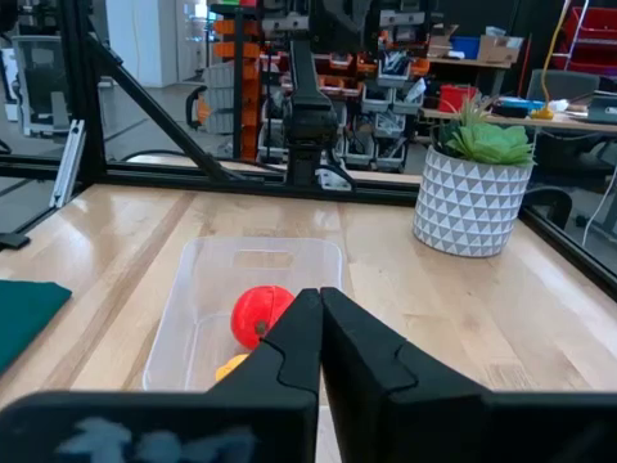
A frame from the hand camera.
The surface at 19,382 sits 0.302 m from the camera.
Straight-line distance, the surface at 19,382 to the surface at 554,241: 0.675 m.
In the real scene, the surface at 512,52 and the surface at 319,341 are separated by 4.110 m, point to point.
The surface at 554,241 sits 0.632 m from the camera.
